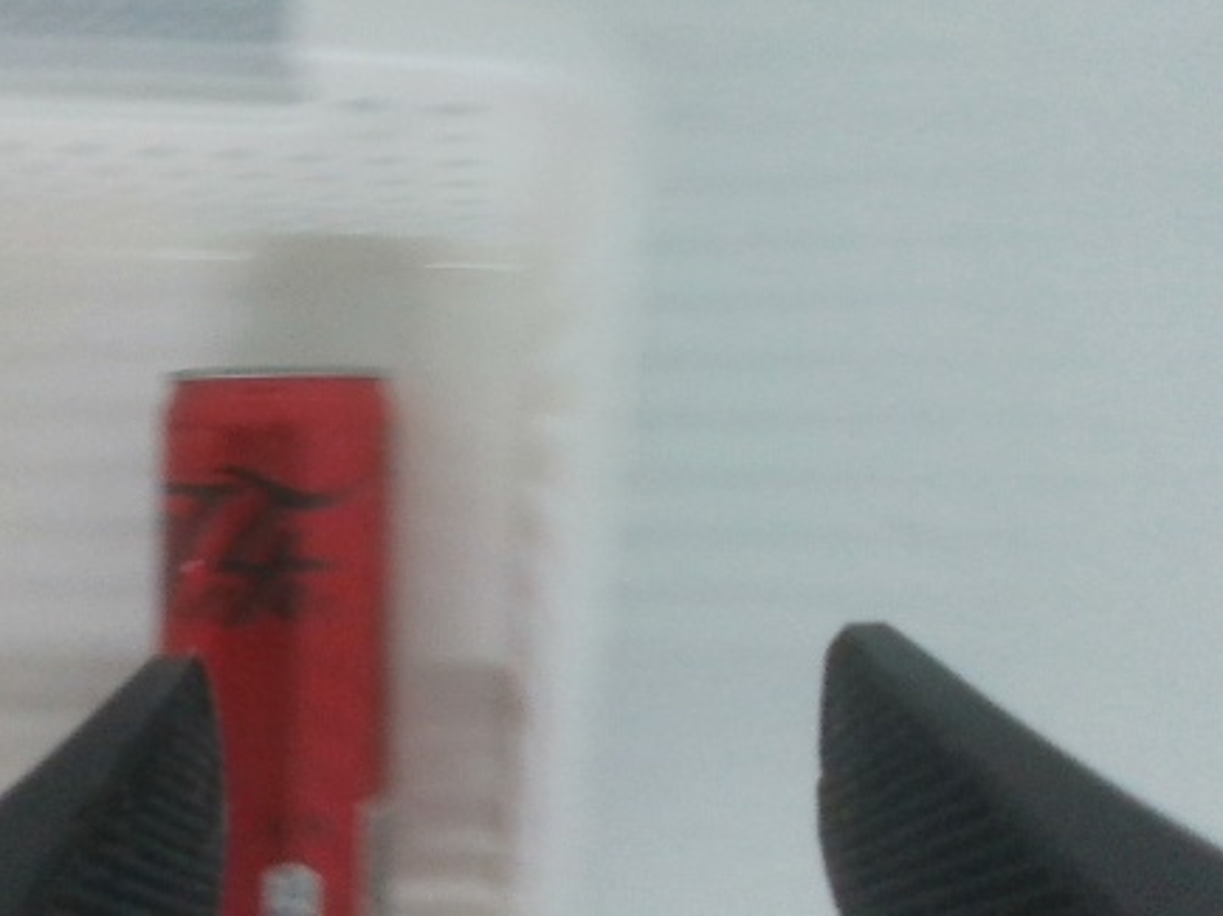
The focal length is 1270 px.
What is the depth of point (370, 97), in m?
0.22
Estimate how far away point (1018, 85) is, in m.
0.34
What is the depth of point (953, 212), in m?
0.34
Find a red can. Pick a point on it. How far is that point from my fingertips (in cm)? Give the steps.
Where the fingertips would meet: at (547, 721), depth ≈ 11.9 cm
Red can: at (277, 435), depth ≈ 27.4 cm
Forward = object depth - fingertip depth = 27.4 - 11.9 = 15.5 cm
Right of the fingertips ≈ -5.3 cm
Down from the fingertips ≈ -2.4 cm
Total distance = sqrt(forward^2 + right^2 + down^2) = sqrt(15.5^2 + (-5.3)^2 + (-2.4)^2) = 16.6 cm
